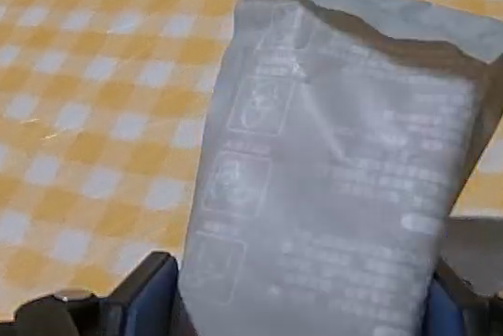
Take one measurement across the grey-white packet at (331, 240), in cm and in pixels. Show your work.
Real size ≈ 4.4 cm
Edges: (192, 206), (432, 265)
Apparent size = √((432 - 192)² + (265 - 206)²) = 247 px
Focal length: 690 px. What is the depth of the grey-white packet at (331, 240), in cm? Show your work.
Depth = focal length × real size / apparent size = 690 × 4.4 / 247 = 12.3 cm
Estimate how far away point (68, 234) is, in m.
0.336
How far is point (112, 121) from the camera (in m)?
0.386
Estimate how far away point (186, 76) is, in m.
0.398
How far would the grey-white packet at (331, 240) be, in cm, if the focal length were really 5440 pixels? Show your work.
Depth = focal length × real size / apparent size = 5440 × 4.4 / 247 = 96.9 cm
